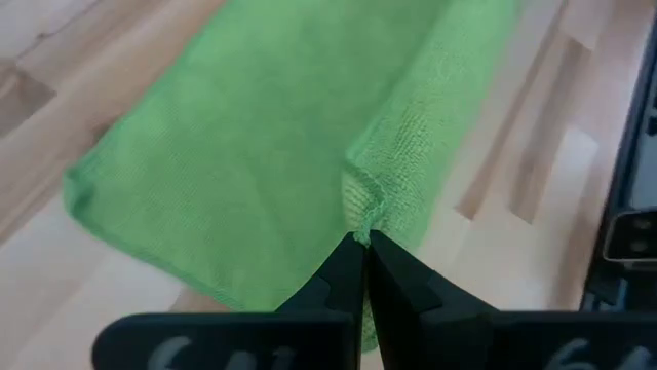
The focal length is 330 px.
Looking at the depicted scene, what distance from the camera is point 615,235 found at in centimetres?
24.8

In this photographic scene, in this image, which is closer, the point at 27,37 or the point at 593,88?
the point at 27,37

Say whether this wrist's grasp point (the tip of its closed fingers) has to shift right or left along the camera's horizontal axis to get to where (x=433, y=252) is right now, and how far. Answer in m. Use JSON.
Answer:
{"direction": "right", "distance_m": 0.061}

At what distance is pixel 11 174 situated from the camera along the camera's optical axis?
180 millimetres

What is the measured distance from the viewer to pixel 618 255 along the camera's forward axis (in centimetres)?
23.8

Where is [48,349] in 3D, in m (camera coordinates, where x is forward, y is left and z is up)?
(0.161, 0.138, -0.079)

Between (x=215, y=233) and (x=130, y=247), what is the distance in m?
0.045

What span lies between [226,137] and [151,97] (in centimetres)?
5.4

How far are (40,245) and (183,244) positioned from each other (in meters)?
0.070

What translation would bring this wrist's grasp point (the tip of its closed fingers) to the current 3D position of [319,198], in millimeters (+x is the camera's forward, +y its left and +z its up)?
(111, 18, 12)

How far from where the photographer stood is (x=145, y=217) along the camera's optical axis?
0.190 metres

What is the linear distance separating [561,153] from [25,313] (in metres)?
0.387

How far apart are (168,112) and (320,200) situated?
0.113m

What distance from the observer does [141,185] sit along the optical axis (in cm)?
19.5

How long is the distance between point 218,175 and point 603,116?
0.357 meters

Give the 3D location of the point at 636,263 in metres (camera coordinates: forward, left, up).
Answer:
(0.229, -0.212, -0.052)

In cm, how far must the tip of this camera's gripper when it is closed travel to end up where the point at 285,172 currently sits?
12.1

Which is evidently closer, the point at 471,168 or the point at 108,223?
the point at 108,223

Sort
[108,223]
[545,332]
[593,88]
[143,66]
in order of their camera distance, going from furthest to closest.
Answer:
1. [593,88]
2. [143,66]
3. [108,223]
4. [545,332]

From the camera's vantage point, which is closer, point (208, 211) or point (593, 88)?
point (208, 211)

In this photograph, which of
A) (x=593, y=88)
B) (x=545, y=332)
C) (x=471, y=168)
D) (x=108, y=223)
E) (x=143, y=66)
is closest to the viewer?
(x=545, y=332)

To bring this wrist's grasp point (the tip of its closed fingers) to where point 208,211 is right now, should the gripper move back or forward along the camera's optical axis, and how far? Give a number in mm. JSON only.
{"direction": "forward", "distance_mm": 91}

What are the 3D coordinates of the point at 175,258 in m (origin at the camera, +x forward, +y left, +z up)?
(0.188, 0.089, -0.040)

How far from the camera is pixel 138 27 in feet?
0.738

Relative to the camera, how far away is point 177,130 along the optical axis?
21.0 cm

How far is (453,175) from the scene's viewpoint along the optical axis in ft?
0.832

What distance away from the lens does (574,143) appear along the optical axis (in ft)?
0.976
